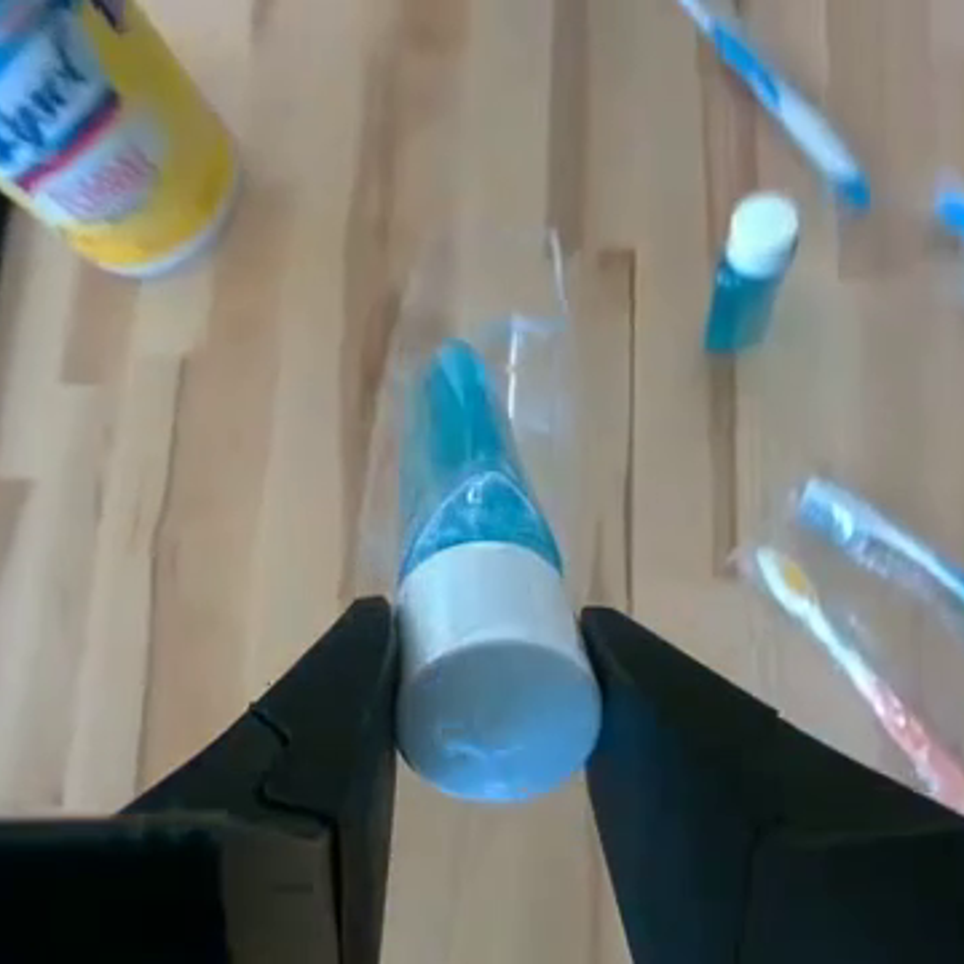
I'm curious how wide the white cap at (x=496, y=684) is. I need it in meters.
0.019 meters.
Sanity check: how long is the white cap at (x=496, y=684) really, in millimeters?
29 millimeters.
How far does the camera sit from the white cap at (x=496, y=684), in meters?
0.089 meters.
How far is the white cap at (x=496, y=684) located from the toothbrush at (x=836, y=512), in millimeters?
338 millimeters.
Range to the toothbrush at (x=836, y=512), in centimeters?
37.6 centimeters.
